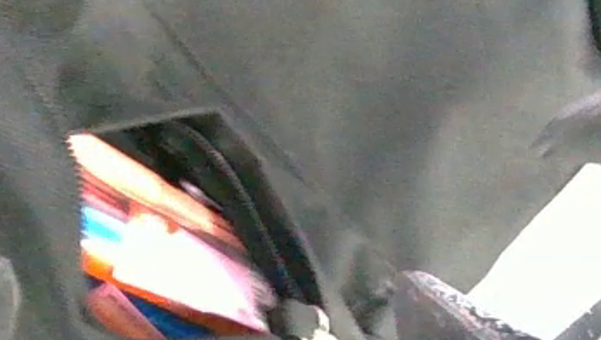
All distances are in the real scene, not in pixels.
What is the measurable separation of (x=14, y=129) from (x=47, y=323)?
1.78 inches

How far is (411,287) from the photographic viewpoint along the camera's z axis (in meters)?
0.14

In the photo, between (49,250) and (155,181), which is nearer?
(49,250)

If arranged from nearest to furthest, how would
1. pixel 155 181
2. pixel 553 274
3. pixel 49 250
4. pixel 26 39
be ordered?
pixel 49 250 < pixel 26 39 < pixel 155 181 < pixel 553 274

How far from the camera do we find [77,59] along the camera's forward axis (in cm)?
23.6

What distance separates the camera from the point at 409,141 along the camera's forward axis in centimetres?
28.7

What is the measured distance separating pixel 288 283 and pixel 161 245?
0.146 feet

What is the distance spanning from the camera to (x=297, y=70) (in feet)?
0.92

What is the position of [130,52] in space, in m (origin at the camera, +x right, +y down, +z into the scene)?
(-0.059, -0.040, 0.254)

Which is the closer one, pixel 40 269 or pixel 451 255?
pixel 40 269

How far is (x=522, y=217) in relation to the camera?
304 mm

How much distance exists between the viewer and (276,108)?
277 millimetres

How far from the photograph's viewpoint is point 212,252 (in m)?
0.24

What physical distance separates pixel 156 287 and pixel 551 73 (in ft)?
0.58

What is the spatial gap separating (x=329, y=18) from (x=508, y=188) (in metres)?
0.10

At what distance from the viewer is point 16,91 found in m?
0.15

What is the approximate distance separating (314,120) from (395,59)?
0.129 ft

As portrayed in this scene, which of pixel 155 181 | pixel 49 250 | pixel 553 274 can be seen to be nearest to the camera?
pixel 49 250

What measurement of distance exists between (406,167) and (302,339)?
0.09 metres

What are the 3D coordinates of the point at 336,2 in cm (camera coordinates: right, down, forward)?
(1.2, -6.2, 28.3)

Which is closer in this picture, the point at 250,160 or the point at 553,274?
the point at 250,160

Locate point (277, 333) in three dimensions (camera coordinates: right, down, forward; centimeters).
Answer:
(-0.7, 4.9, 22.1)

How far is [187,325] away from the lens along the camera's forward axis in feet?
0.75
